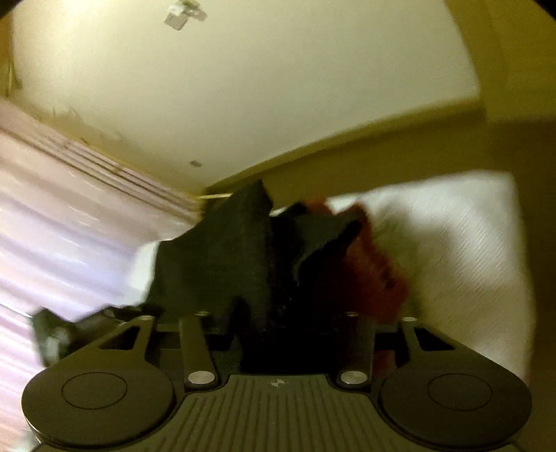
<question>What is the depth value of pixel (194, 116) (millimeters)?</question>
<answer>1384</answer>
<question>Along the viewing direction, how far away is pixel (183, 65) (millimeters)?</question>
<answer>1022</answer>
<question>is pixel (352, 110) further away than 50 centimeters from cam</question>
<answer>yes</answer>
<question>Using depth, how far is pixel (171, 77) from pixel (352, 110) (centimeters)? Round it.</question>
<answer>95</answer>
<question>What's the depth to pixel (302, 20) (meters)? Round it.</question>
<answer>0.71</answer>
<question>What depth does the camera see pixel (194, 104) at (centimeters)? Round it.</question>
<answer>128</answer>
